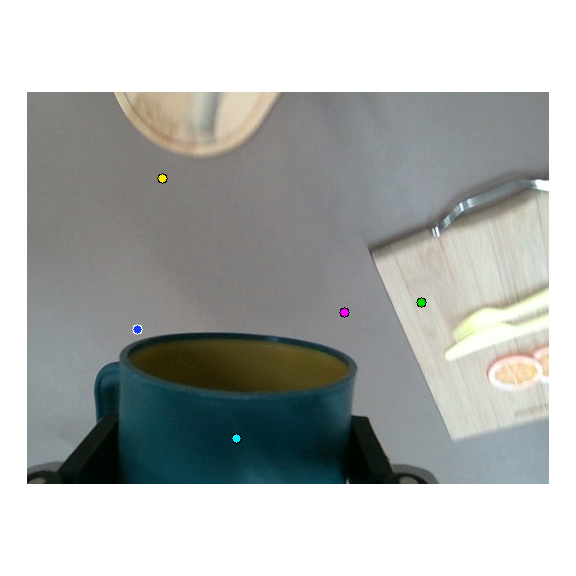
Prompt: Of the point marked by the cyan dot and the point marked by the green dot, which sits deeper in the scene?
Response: the point marked by the green dot

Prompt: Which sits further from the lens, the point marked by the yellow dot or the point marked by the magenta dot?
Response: the point marked by the magenta dot

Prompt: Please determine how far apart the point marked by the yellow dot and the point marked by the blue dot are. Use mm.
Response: 199 mm

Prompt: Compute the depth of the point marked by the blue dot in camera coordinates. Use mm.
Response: 505 mm

